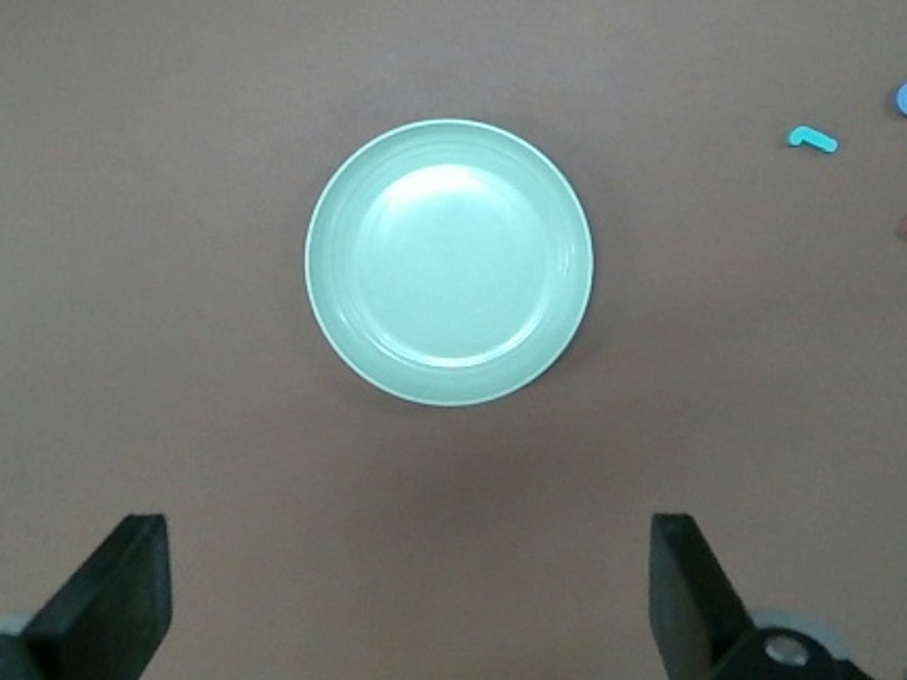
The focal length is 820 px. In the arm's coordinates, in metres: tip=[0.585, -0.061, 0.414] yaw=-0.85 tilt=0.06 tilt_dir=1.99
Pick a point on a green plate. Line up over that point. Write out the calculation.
Green plate: pixel (449, 245)
Spot straight below the gripper: (482, 270)
Offset right in the picture ≈ -0.022 m
Offset up in the picture ≈ 0.018 m
Picture right, in the arm's axes = (cos(yaw), sin(yaw)) = (cos(-0.85), sin(-0.85)) = (0.660, -0.751)
Picture up, in the arm's axes = (-sin(yaw), cos(yaw)) = (0.751, 0.660)
Move = offset right · picture right + offset up · picture up = -0.022 · (0.660, -0.751) + 0.018 · (0.751, 0.660) = (-0.001, 0.028) m
Target = tip + move = (0.585, -0.061) + (-0.001, 0.028) = (0.584, -0.033) m
Length of the move = √((-0.001)² + 0.028²) = 0.028 m
Lined up before moving (within 0.02 m)? 0.028 ≥ 0.02, so no
